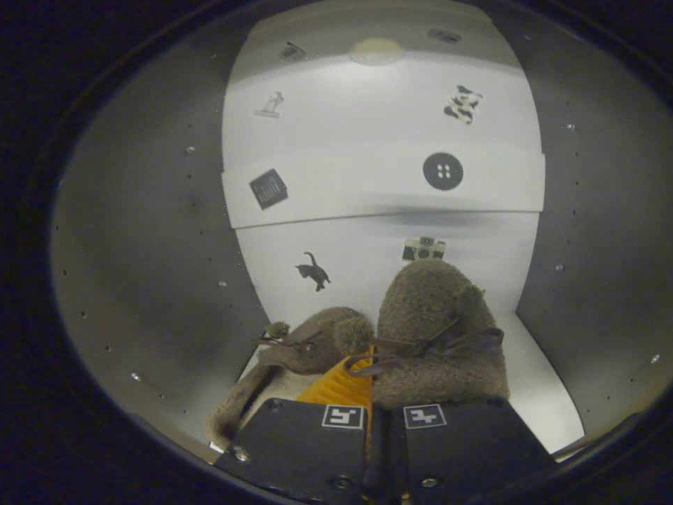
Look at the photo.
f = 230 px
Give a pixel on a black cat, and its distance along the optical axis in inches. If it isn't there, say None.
<314, 271>, 10.0 in
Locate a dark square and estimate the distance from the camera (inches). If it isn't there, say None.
<268, 189>, 8.9 in
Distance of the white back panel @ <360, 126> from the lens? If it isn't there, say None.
Maybe 7.2 in.
